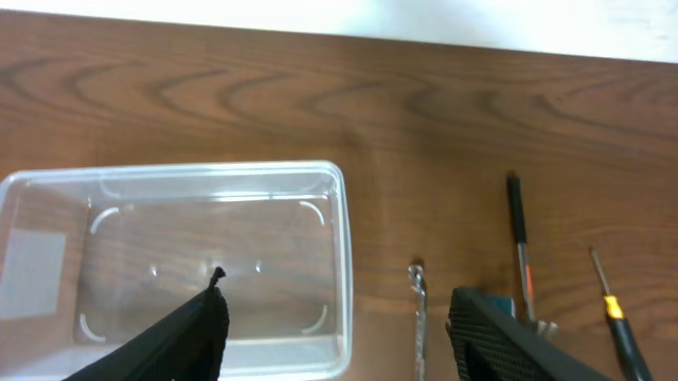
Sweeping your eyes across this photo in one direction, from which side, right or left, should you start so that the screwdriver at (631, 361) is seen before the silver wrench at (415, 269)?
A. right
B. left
A

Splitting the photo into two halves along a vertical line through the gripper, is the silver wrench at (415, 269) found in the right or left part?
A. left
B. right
B

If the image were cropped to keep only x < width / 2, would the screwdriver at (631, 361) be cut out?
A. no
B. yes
B

